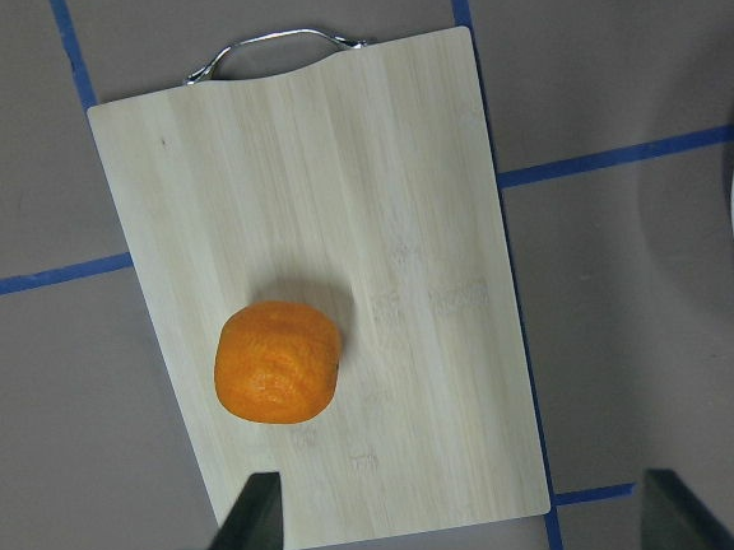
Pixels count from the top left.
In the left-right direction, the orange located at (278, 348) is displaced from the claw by 3.5 inches left.
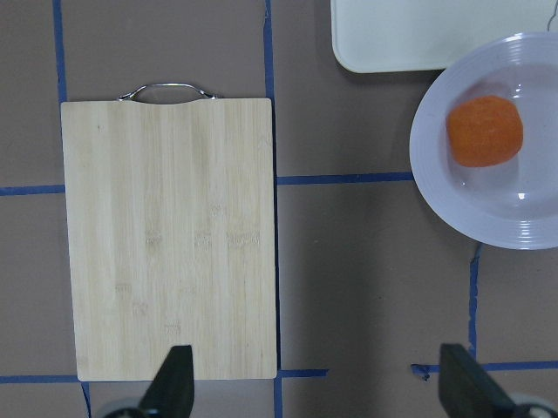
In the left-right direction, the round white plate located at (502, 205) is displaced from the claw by 9.6 inches right.
